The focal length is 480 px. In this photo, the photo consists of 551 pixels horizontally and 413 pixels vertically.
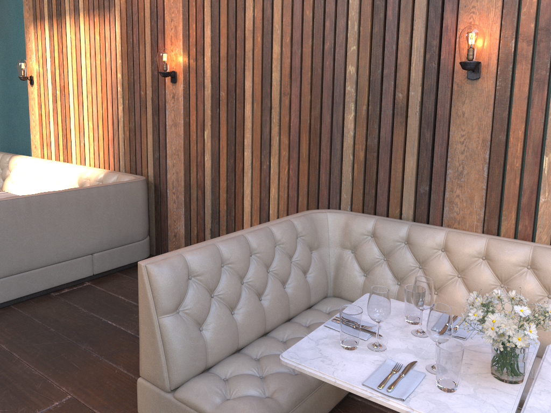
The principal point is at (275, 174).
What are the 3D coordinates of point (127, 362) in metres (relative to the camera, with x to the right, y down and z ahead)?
(-0.92, 1.18, 2.98)

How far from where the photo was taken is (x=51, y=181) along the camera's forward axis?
5629 mm

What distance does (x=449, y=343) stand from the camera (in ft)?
5.43

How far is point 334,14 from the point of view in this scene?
136 inches

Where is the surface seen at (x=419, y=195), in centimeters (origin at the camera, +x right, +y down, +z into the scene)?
(97, 14, 321)

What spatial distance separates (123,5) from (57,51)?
1.39 m

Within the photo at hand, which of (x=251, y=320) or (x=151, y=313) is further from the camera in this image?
(x=251, y=320)

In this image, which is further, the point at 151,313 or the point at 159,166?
the point at 159,166

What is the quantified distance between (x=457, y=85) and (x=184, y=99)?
2.50m

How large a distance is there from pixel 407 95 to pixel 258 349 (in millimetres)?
1881

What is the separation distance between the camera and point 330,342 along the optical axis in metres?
1.93

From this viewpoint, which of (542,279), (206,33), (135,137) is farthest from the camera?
(135,137)

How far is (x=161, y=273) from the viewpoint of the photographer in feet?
7.42

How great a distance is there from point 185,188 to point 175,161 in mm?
298

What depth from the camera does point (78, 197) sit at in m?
4.10

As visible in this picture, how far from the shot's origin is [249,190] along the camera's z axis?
4113mm

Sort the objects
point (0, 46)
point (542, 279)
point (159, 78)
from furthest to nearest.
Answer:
point (0, 46) > point (159, 78) > point (542, 279)

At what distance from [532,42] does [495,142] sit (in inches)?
23.6

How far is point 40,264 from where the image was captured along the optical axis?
3892 millimetres

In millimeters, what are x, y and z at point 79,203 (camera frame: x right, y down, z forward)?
(-1695, 252, 4114)

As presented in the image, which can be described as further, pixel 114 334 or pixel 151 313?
pixel 114 334

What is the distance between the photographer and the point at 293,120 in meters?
3.76

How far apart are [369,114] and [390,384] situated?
210cm
